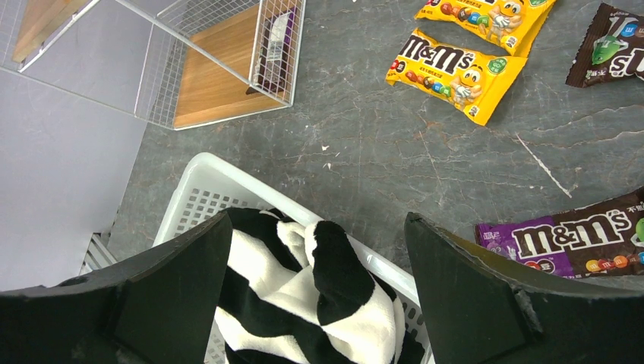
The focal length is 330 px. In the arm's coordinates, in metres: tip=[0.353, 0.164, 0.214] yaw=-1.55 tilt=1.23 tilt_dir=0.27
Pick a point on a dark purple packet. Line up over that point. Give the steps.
Dark purple packet: pixel (582, 243)
Spot straight below the gripper: (441, 245)
Offset right in the picture: about 0.106 m
Offset up in the picture: about -0.005 m
Picture right, in the arm's axes = (cos(yaw), sin(yaw)) = (cos(-1.55), sin(-1.55)) = (0.021, -1.000)
Picture up, in the arm's axes = (-sin(yaw), cos(yaw)) = (1.000, 0.021)
Move = offset right * picture right + offset up * picture up = 0.106 * (0.021, -1.000) + (-0.005) * (1.000, 0.021) = (-0.003, -0.106) m
Target = tip + move = (0.353, 0.164) + (-0.003, -0.106) = (0.350, 0.058) m
Length of the move = sqrt((-0.003)^2 + (-0.106)^2) = 0.106 m
Lined up already (within 0.02 m)? 0.106 >= 0.02, so no
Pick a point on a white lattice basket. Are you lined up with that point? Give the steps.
White lattice basket: pixel (218, 187)
Spot straight below the gripper: (441, 245)
Offset right in the picture: about -0.252 m
Offset up in the picture: about 0.080 m
Picture right, in the arm's axes = (cos(yaw), sin(yaw)) = (cos(-1.55), sin(-1.55)) = (0.021, -1.000)
Picture up, in the arm's axes = (-sin(yaw), cos(yaw)) = (1.000, 0.021)
Move = offset right * picture right + offset up * picture up = -0.252 * (0.021, -1.000) + 0.080 * (1.000, 0.021) = (0.075, 0.254) m
Target = tip + move = (0.353, 0.164) + (0.075, 0.254) = (0.428, 0.418) m
Length of the move = sqrt(0.075^2 + 0.254^2) = 0.265 m
Lined up (within 0.02 m)? 0.265 >= 0.02, so no
